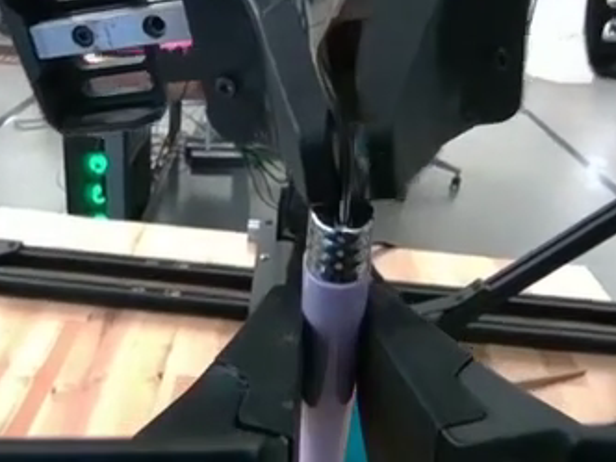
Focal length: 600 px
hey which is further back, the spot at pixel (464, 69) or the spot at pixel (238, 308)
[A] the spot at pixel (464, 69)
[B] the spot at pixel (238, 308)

B

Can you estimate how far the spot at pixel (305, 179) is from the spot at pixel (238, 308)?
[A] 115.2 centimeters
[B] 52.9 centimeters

B

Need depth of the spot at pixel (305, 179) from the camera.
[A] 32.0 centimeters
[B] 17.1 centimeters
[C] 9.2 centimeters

C

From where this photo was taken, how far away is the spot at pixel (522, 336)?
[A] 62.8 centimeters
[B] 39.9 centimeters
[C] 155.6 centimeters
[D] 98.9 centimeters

A

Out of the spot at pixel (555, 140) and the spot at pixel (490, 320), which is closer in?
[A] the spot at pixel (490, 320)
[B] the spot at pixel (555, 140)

A

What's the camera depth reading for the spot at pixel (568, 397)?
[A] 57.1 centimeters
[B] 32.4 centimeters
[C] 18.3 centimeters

A

